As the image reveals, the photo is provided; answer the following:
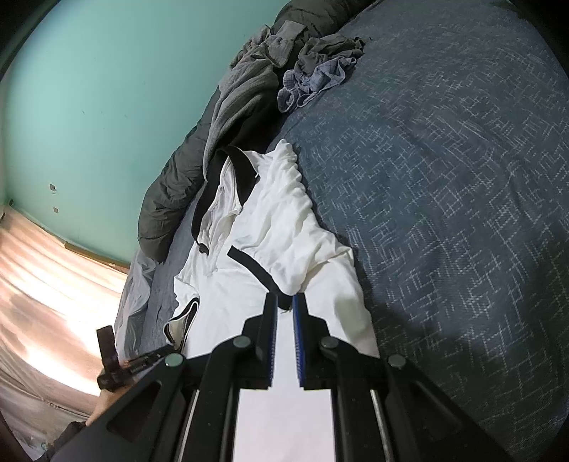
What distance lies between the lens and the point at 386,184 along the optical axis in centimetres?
16.0

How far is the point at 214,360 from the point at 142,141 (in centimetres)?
129.4

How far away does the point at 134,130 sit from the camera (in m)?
0.863

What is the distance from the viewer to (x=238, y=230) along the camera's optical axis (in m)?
0.341

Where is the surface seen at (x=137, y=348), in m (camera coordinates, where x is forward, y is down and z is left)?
(0.881, 0.561, 0.798)

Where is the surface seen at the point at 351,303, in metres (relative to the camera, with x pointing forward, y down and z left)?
(0.137, 0.040, -0.043)

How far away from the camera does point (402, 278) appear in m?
0.126

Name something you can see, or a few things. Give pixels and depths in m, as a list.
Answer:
- crumpled blue checked garment [316,82]: 0.301 m

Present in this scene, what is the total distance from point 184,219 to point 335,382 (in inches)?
37.44

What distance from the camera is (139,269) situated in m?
1.197

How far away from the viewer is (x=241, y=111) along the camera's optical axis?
1.343 ft

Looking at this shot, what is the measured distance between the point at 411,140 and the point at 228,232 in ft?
1.023

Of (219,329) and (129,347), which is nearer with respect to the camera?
(219,329)

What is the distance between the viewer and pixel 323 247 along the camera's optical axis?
0.572ft

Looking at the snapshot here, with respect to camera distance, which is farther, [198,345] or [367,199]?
[198,345]

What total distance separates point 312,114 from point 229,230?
0.798 feet

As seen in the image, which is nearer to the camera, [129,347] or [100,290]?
[129,347]

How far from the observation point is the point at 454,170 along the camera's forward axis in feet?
0.360
